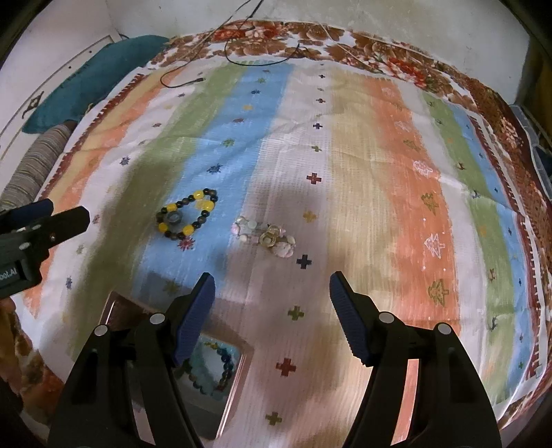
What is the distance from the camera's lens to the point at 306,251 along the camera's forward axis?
0.766 ft

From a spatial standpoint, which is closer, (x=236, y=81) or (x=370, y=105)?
(x=370, y=105)

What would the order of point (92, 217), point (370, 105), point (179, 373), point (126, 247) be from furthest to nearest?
point (370, 105) → point (92, 217) → point (126, 247) → point (179, 373)

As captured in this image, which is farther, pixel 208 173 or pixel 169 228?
pixel 208 173

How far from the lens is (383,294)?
0.208 metres

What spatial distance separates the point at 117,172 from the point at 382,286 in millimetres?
445

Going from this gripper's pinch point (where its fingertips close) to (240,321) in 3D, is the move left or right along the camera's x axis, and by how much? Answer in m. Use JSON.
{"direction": "left", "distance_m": 0.037}

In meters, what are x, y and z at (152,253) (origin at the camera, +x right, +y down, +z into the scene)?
(-0.155, 0.036, 0.234)

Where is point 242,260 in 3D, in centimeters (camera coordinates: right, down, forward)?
(-3.7, 3.9, 23.2)

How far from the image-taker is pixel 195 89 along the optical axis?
41.2 centimetres

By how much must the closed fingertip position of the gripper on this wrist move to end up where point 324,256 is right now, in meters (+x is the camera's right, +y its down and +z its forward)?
(0.053, -0.002, 0.101)

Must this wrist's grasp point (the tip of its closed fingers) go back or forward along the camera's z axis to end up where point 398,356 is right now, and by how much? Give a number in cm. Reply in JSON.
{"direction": "back", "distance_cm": 7.6}

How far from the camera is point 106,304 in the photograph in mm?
143

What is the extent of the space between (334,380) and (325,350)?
0.035m

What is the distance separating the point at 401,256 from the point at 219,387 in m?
0.256

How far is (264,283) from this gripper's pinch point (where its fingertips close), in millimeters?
95

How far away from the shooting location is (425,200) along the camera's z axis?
26.4cm

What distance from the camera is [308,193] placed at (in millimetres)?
267

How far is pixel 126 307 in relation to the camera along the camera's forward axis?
0.156 m

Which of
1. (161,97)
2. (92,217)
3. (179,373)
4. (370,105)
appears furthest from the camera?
(161,97)

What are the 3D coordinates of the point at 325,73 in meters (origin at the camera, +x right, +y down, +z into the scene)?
(0.132, -0.400, 0.442)

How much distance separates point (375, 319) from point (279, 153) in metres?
0.269

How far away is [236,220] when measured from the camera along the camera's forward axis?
0.253m

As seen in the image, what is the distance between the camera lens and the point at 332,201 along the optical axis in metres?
0.262

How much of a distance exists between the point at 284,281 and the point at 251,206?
0.328 feet

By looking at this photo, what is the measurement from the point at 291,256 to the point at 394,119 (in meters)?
0.371

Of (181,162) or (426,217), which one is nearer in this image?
(426,217)
